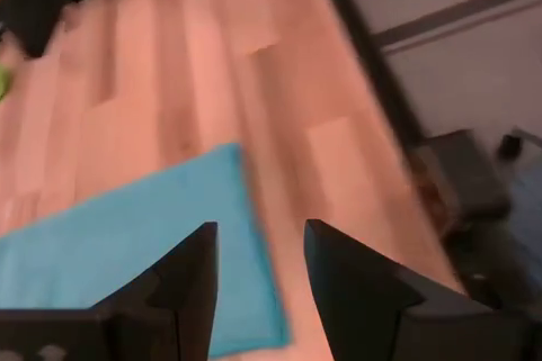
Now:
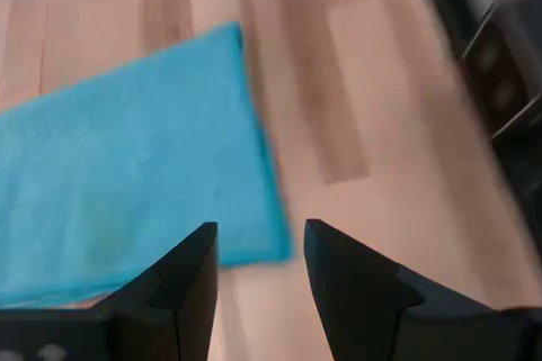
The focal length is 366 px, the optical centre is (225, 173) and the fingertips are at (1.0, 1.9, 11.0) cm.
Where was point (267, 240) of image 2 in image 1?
[268, 329]
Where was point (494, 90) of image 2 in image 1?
[432, 203]
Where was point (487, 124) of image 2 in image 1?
[435, 225]
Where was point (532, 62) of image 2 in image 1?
[448, 191]
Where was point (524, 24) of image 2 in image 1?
[440, 162]
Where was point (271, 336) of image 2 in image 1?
out of view
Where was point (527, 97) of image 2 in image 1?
[449, 216]
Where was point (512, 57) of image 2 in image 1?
[435, 185]
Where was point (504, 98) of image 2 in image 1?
[438, 211]
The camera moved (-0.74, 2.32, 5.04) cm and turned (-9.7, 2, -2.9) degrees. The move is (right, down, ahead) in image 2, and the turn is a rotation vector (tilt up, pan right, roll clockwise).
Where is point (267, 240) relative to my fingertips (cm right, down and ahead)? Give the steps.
In image 1: (268, 329)
Lens distortion: small
Corrected for the turn = (268, 329) rotated by (9.7, -2, 2.9) degrees = (247, 261)
Disparity in y = 261 − 240 = 21 px
Pixels from centre = 261 − 173 = 88 px
Depth = (focal length × move down − pixels from centre × move ahead) / disparity = (366 × 2.32 − 88 × 5.04) / 21 = (849.12 − 443.52) / 21 = 405.6 / 21 = 19.3 cm
Right of the camera = (x − centre x) × depth / focal length = (267 − 225) × 19.3 / 366 = 2.2 cm
Down from the camera = (y − centre y) × depth / focal length = (240 − 173) × 19.3 / 366 = 3.5 cm
Offset = (right, down, depth) − fingertips = (2.2, 3.5, 19.3) − (1.0, 1.9, 11.0) = (1.2, 1.6, 8.3) cm
Between the fingers? no
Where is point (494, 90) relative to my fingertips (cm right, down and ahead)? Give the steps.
In image 1: (432, 203)
Lens distortion: small
Corrected for the turn = (432, 203) rotated by (9.7, -2, 2.9) degrees = (415, 151)
Disparity in x = 415 − 494 = -79 px
Pixels from centre = 415 − 225 = 190 px
Depth = (focal length × move right − pixels from centre × move ahead) / disparity = (366 × (-0.74) − 190 × 5.04) / (-79) = (-270.84 − 957.6) / (-79) = -1228.44 / (-79) = 15.5 cm
Right of the camera = (x − centre x) × depth / focal length = (494 − 225) × 15.5 / 366 = 11.4 cm
Down from the camera = (y − centre y) × depth / focal length = (90 − 173) × 15.5 / 366 = -3.5 cm
Offset = (right, down, depth) − fingertips = (11.4, -3.5, 15.5) − (1.0, 1.9, 11.0) = (10.4, -5.4, 4.5) cm
Between the fingers? no
